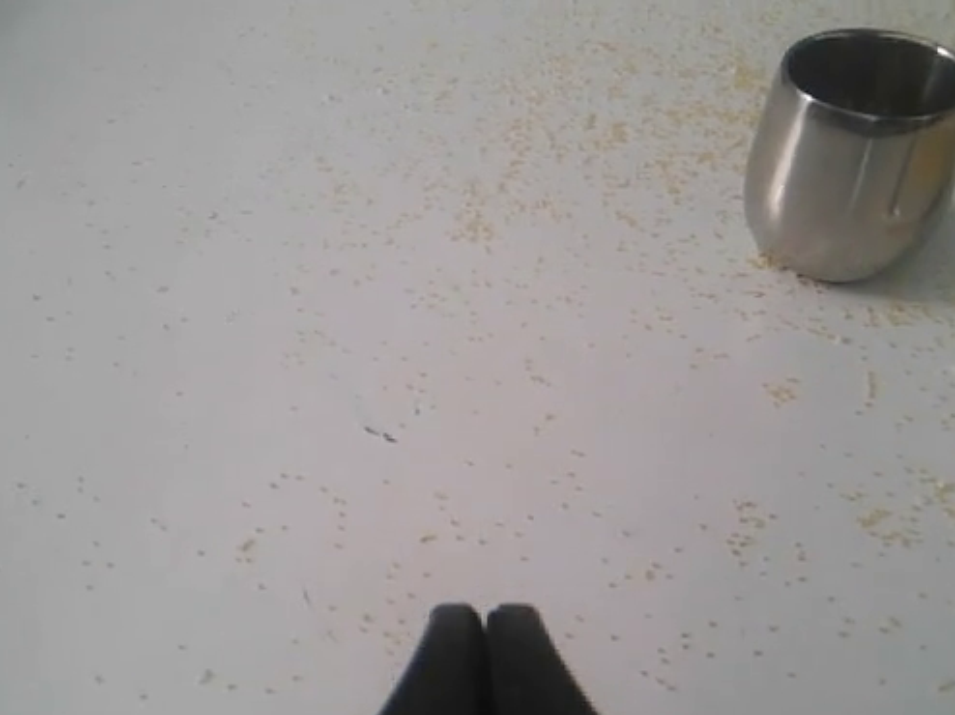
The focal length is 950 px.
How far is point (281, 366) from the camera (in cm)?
36.8
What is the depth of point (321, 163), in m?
0.470
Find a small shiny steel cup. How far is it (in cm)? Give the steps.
Location: (865, 140)
Endpoints: (759, 126), (954, 183)
Size in pixels = sqrt((954 - 759)^2 + (183 - 126)^2) = 203 px
True size: about 7.0 cm
Distance = focal length * true size / size in pixels = 950 * 7.0 / 203 = 32.8 cm
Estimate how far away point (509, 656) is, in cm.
10.0
